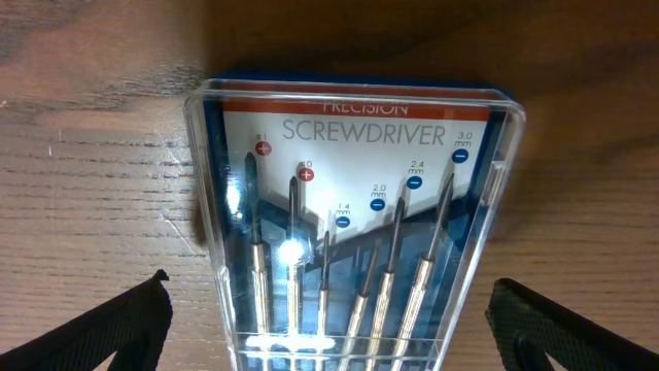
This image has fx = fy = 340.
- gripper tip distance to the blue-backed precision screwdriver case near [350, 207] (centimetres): 3
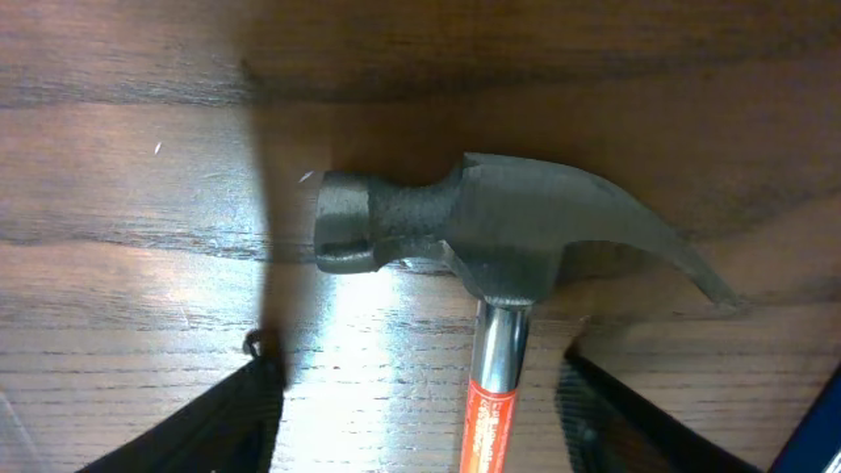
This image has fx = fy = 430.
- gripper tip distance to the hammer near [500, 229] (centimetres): 5
